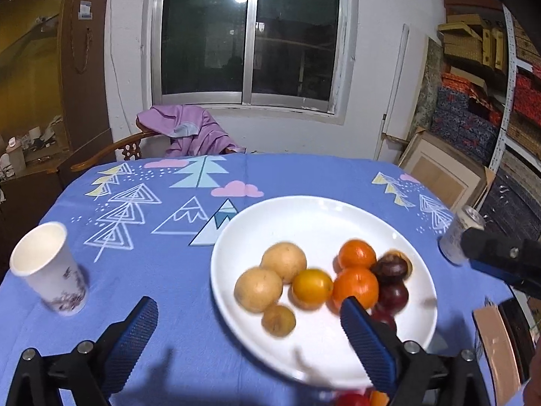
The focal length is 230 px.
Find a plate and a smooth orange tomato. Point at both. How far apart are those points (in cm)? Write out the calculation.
Plate: at (317, 355), depth ≈ 17.6 cm
Smooth orange tomato: at (311, 286), depth ≈ 19.4 cm
Difference in the image plane ≈ 6.0 cm
Depth difference = 19.4 − 17.6 = 1.8 cm
Distance = √(difference in the image plane² + depth difference²) = √(6.0² + 1.8²) = 6.3 cm
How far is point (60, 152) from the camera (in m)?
0.745
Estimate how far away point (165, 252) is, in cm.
27.1
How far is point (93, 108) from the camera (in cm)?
84.3
